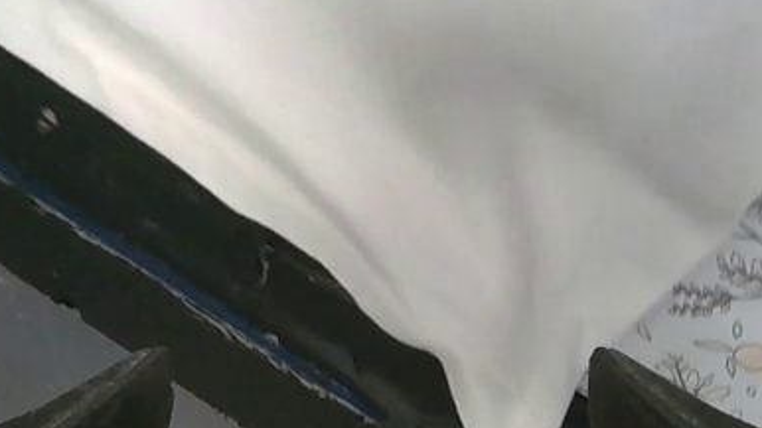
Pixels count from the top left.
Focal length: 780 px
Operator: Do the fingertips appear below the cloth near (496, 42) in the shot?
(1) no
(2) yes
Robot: (2)
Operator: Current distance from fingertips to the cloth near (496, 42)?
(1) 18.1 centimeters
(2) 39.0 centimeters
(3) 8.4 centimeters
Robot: (3)
